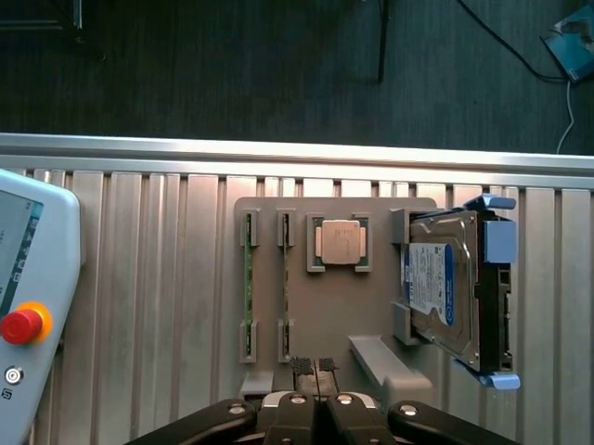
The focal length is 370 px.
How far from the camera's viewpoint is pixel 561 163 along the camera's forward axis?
0.393 metres

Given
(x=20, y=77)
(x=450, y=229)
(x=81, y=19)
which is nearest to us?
(x=450, y=229)

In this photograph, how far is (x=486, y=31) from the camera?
130.9cm

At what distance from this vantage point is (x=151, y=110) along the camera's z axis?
1.222 metres

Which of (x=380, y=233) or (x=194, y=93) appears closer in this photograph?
(x=380, y=233)

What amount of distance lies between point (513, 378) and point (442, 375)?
17.8 cm

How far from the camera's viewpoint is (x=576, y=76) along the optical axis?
4.286 feet

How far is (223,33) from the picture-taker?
125.4 centimetres

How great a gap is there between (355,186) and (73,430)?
1.245 feet

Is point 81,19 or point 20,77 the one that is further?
point 20,77

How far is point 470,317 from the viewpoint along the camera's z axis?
0.234 meters

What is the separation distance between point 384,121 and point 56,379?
117.1cm

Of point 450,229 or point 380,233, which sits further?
point 380,233

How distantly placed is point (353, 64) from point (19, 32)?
3.684 feet

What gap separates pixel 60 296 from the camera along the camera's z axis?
33.0 centimetres

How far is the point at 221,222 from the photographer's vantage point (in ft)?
1.248

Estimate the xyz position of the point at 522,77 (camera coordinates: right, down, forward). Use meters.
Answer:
(0.815, -0.540, 1.304)

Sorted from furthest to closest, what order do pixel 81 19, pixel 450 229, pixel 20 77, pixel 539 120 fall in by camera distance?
pixel 539 120
pixel 20 77
pixel 81 19
pixel 450 229

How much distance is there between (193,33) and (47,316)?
1.193 meters

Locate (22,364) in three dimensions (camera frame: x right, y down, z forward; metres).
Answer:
(-0.250, 0.126, 0.330)

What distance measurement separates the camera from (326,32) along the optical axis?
1.272 m

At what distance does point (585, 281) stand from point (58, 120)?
1.432m

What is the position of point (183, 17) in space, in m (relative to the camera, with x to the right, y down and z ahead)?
(-0.390, -0.726, 1.252)
